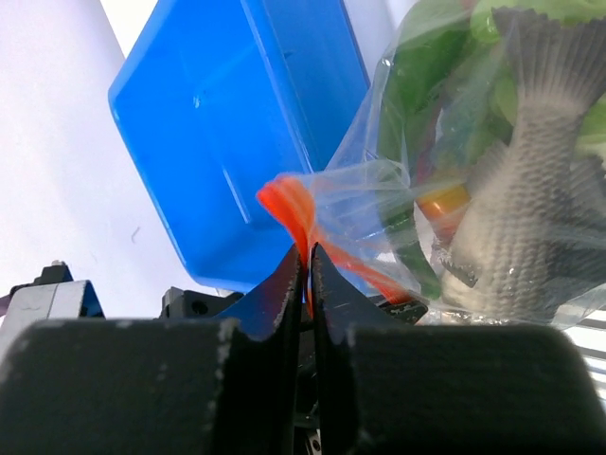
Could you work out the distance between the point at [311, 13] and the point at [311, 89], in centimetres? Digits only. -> 7.8
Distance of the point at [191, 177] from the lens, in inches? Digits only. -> 23.7
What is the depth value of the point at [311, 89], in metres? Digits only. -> 0.297
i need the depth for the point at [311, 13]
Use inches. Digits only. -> 12.5
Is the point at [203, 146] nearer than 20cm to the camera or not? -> No
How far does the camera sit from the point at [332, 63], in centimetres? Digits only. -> 32.9
